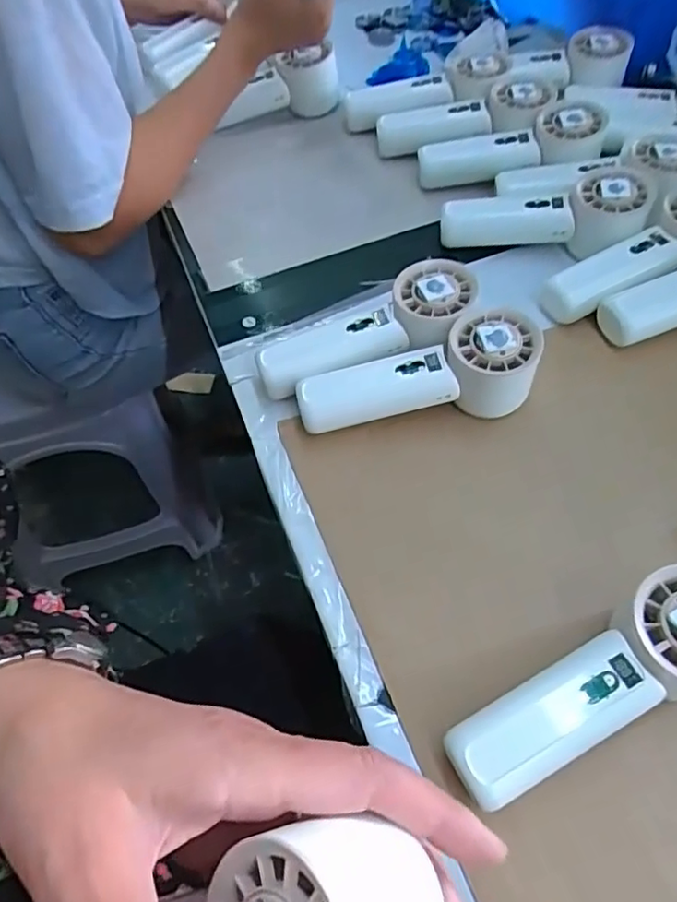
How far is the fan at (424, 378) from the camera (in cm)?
39.7
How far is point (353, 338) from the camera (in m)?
0.39
